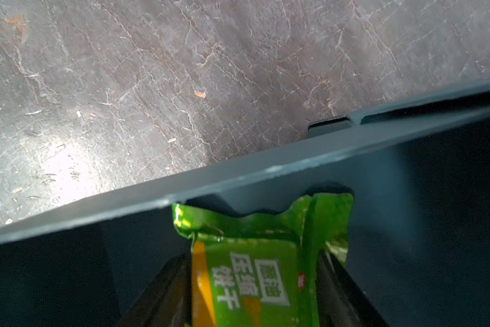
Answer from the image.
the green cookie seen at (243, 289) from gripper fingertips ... 5 mm
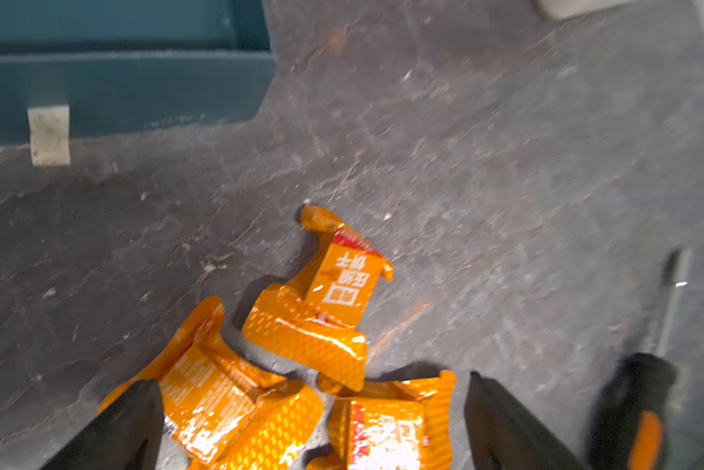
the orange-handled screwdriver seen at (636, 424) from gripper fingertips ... 271 mm
